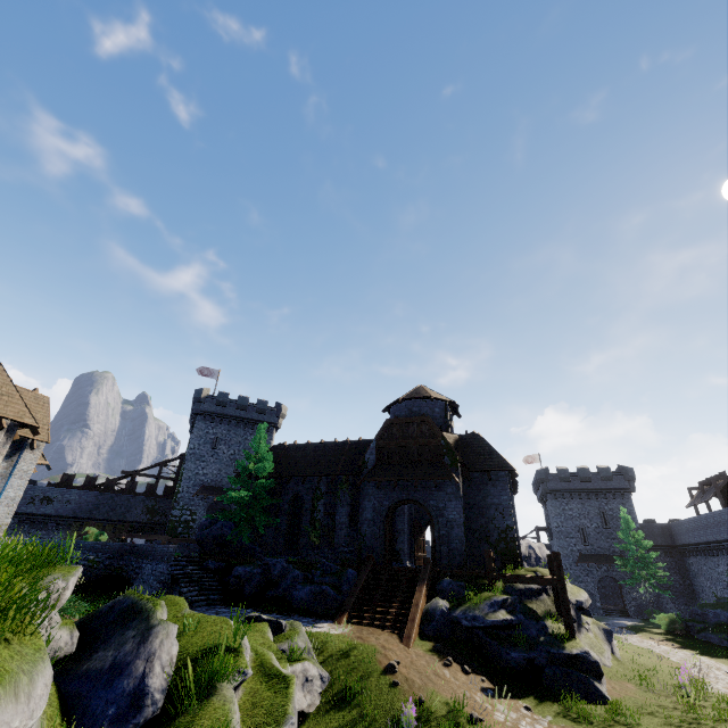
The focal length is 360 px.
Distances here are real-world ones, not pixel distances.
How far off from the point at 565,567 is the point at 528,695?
136 ft

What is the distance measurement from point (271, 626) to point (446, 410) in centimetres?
2005

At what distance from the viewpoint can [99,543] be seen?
20.5 m

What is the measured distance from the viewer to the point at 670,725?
1195cm

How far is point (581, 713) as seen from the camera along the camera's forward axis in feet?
40.8

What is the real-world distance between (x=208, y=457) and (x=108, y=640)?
129 feet

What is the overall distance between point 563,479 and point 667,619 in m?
19.6

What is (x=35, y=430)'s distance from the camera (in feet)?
63.5

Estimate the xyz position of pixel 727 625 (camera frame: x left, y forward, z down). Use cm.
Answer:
(-2791, 2795, 2005)

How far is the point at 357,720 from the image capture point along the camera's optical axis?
992 centimetres

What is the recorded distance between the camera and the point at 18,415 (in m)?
18.9

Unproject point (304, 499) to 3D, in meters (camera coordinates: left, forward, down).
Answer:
(4.59, 28.00, 10.46)

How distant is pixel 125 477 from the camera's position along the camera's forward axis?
43438 mm

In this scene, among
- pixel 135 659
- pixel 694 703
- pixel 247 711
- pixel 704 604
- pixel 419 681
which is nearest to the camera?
pixel 135 659

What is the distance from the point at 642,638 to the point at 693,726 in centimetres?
2221

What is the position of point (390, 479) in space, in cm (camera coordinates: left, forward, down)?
(-167, 2270, 720)

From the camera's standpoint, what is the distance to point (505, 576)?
17.0 m

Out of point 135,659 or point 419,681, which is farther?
point 419,681

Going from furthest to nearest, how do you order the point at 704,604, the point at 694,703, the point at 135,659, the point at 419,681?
the point at 704,604 → the point at 694,703 → the point at 419,681 → the point at 135,659

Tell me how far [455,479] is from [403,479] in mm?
3190

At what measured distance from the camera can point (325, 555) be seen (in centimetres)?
2525

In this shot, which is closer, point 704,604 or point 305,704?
point 305,704

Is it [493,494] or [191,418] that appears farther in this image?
[191,418]
